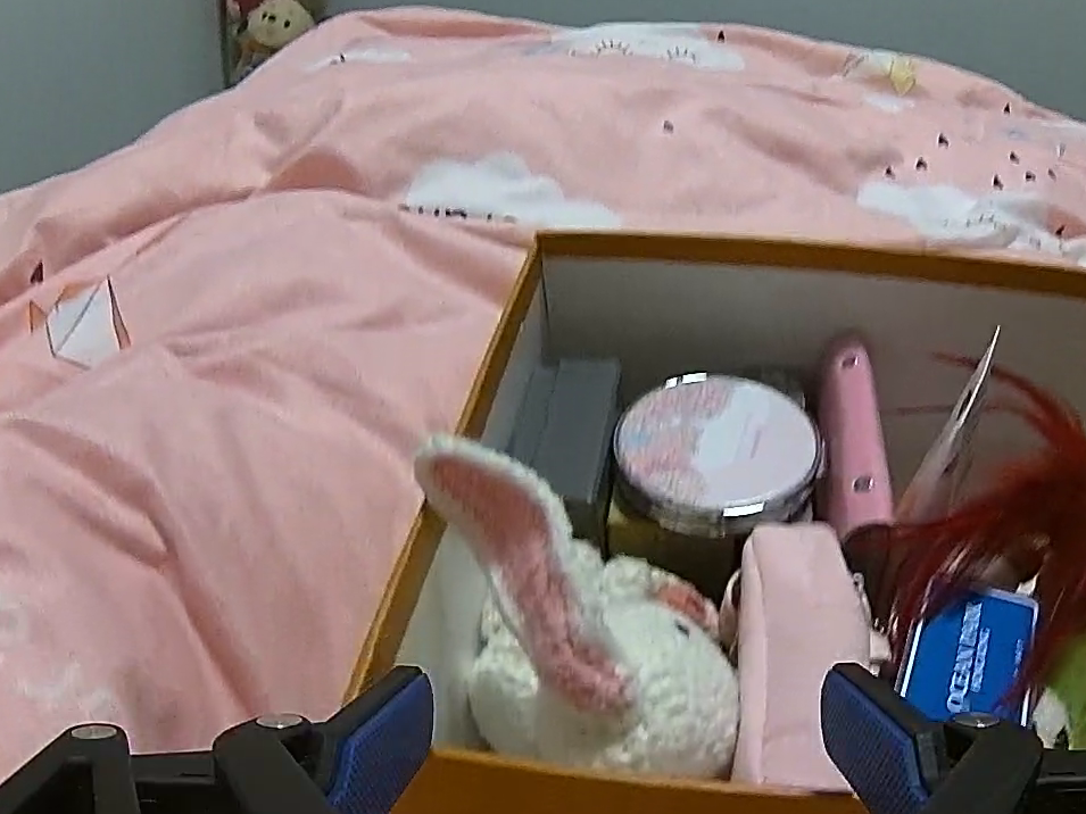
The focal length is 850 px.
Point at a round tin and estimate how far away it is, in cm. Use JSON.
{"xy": [716, 442], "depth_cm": 28.7}
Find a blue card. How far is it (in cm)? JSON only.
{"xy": [966, 655], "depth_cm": 22.0}
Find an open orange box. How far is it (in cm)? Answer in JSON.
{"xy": [628, 810], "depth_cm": 16.3}
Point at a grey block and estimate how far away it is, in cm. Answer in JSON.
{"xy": [575, 429], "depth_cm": 29.0}
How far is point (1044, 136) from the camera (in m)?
0.886
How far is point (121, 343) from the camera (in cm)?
36.5
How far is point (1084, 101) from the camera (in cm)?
182.2
